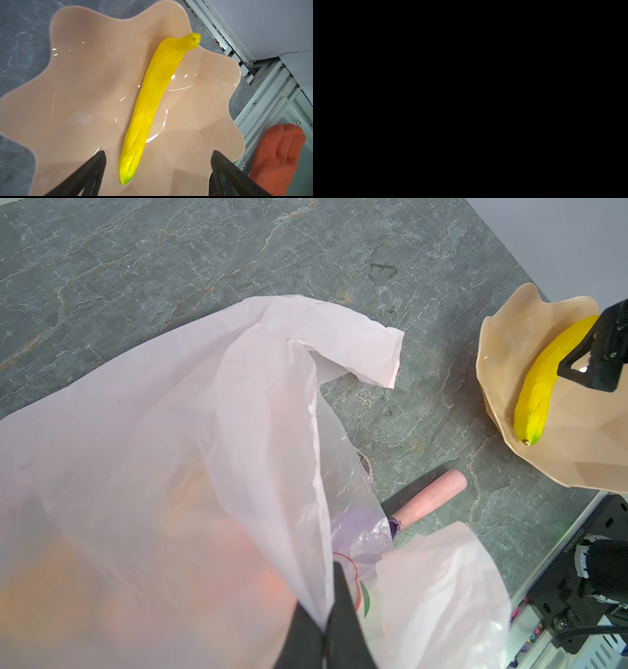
Q: fingertip offset to the tan wavy plate @ (76, 85) in gripper frame? Measure in cm.
=> 9.7 cm left, 4.0 cm up, 5.8 cm forward.
Is 50 cm more than the distance from the fingertips to the orange-red glove @ (277, 152)? (Y/N)
=> Y.
